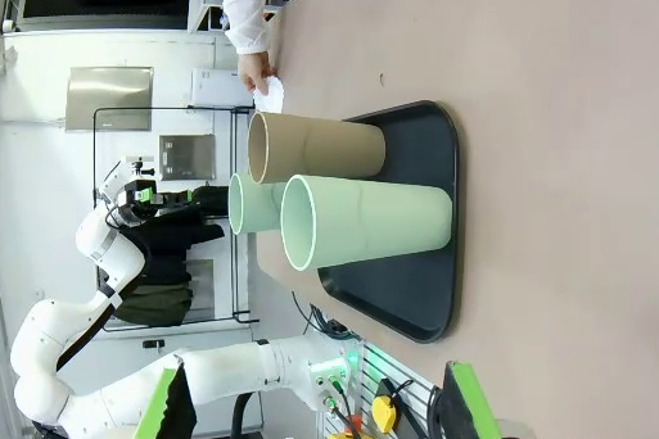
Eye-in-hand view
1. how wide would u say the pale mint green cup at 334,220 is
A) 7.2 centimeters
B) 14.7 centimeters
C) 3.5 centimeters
A
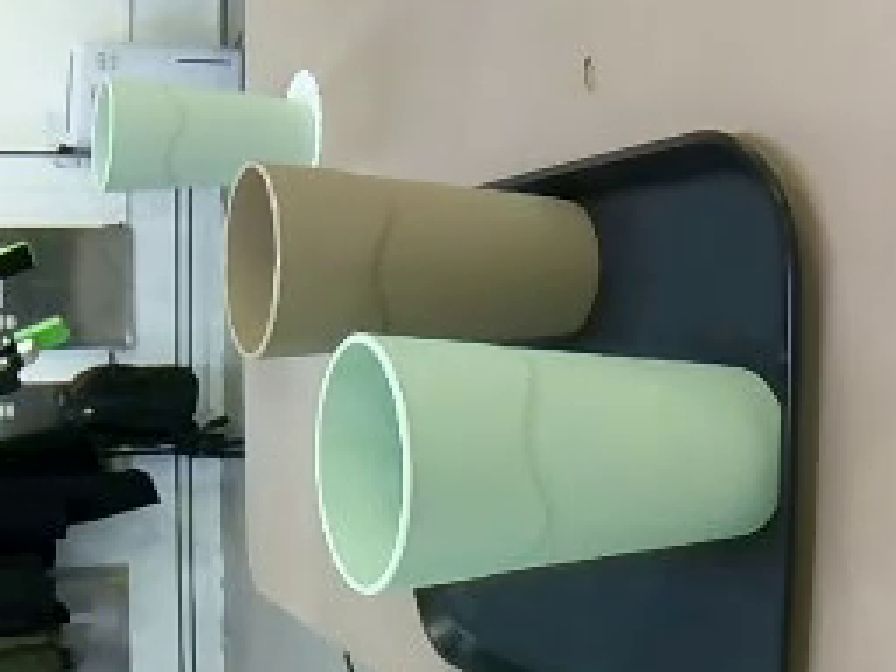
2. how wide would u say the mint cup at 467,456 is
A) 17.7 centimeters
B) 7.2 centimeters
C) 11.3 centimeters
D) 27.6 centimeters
B
